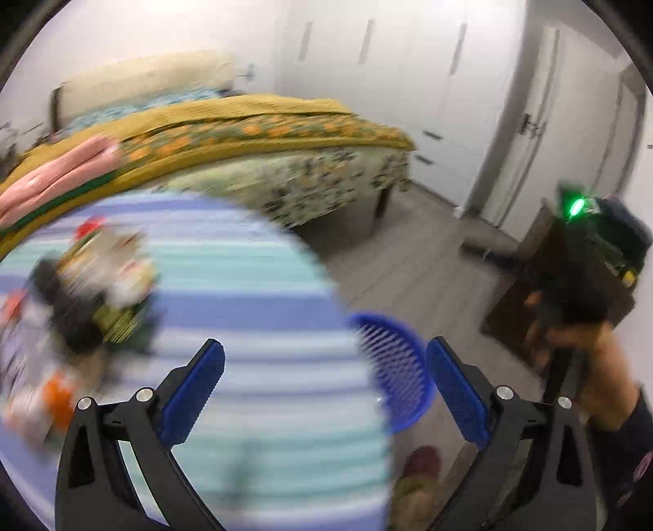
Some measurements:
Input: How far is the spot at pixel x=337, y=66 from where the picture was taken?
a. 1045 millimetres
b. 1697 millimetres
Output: b
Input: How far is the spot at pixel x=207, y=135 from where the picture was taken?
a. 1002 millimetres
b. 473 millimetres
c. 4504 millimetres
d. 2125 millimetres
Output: b
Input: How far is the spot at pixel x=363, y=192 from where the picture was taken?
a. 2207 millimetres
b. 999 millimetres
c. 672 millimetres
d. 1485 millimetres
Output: b
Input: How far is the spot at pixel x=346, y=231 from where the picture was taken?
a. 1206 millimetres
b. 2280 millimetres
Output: a
